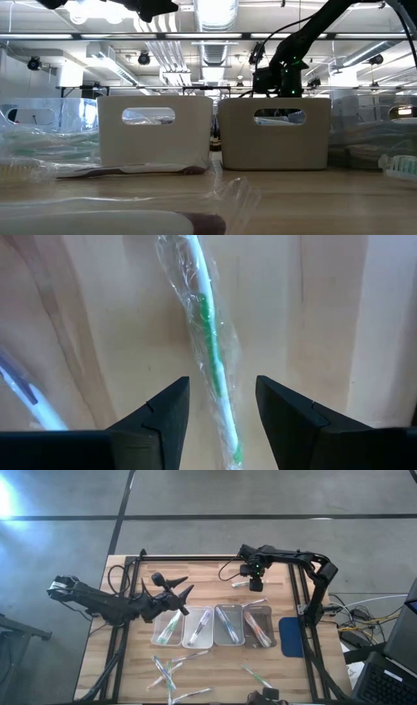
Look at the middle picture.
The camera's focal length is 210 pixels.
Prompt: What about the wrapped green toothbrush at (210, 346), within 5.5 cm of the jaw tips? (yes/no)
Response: Yes

